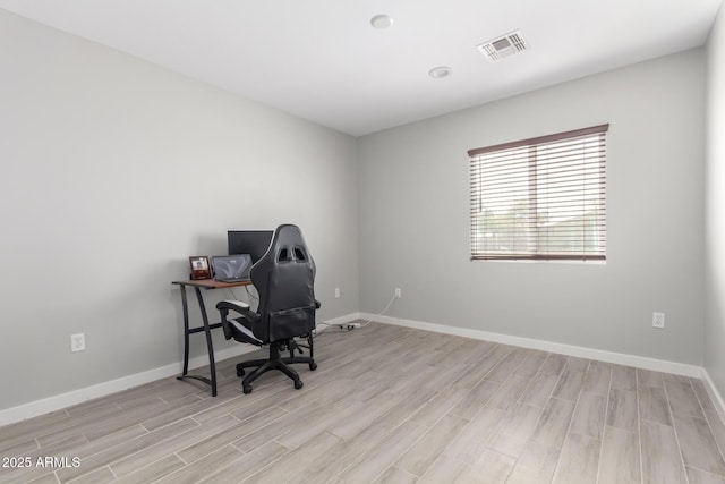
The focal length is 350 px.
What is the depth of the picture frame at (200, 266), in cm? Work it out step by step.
Opposite edges: (200, 255), (200, 280)
Physical span ≈ 20.5 cm
Span in the image = 280 - 255 = 25 px
Distance from the camera = focal length · physical span / span in the image = 350 · 20.5 / 25 = 287.0 cm
